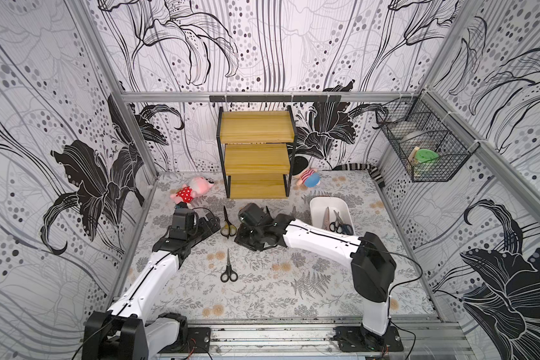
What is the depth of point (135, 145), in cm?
109.7
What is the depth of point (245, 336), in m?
0.772
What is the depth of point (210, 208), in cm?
109.6
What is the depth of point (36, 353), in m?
0.631
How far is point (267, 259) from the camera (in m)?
0.931
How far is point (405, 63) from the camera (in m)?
0.864
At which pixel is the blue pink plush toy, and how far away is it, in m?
(310, 178), 1.138 m
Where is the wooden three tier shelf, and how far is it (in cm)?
(256, 147), 113.4 cm
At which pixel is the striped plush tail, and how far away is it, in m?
(373, 170), 1.234 m
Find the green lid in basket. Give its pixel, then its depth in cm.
(422, 155), 81.0 cm
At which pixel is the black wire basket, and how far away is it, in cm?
(427, 139), 80.2 cm
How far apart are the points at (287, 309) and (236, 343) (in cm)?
20.1
